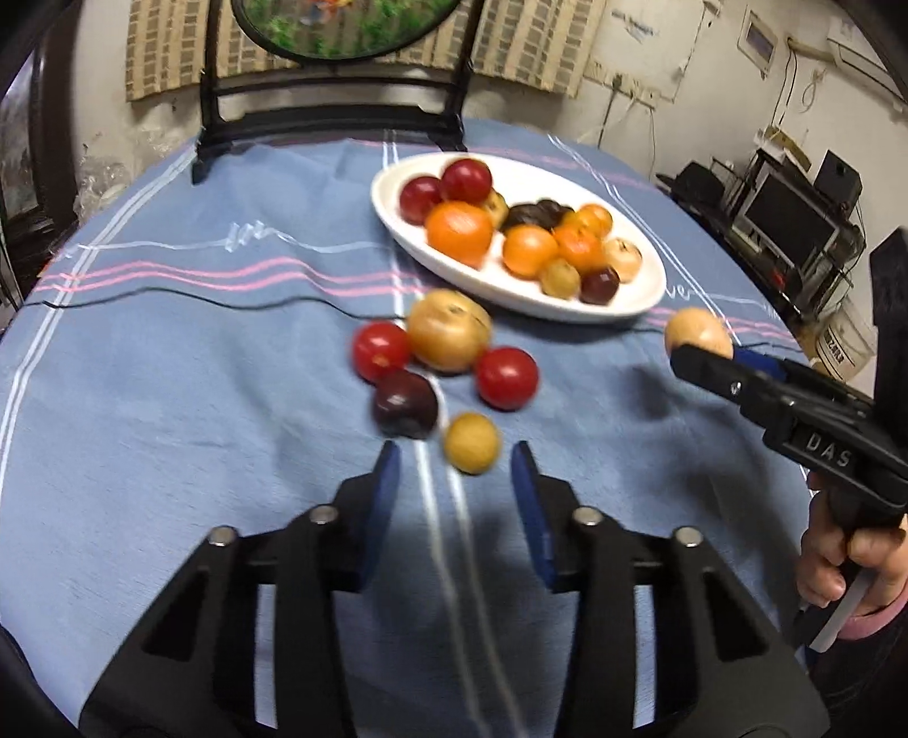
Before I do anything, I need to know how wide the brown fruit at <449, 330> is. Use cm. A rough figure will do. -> Around 4cm, I'd say.
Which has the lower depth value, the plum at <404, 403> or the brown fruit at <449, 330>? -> Pretty sure it's the plum.
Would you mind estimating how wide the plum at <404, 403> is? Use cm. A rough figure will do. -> The plum at <404, 403>: about 3cm.
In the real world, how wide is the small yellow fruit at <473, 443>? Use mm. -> That'd be about 26mm.
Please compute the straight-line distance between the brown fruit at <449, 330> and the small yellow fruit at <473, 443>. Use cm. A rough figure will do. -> Best guess: 6cm.
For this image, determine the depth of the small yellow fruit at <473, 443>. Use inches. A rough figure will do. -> Somewhere near 6in.
